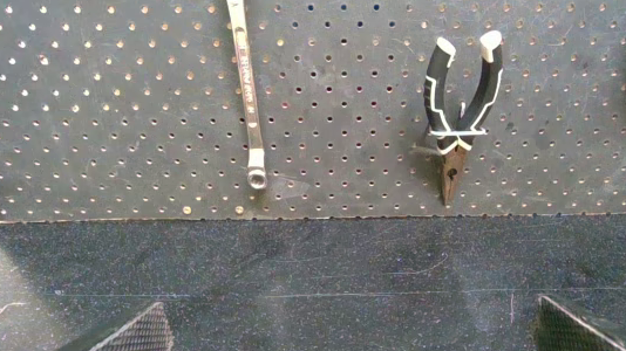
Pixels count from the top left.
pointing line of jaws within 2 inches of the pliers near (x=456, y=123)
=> No.
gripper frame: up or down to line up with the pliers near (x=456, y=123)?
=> down
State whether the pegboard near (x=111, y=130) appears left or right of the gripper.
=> left
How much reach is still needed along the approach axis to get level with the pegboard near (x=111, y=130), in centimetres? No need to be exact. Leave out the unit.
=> 24
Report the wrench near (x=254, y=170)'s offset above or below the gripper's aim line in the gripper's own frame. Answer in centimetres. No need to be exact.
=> 7 down
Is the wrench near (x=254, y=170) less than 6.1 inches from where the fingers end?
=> No.
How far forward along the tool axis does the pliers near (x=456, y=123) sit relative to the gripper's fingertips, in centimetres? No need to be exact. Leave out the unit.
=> 26
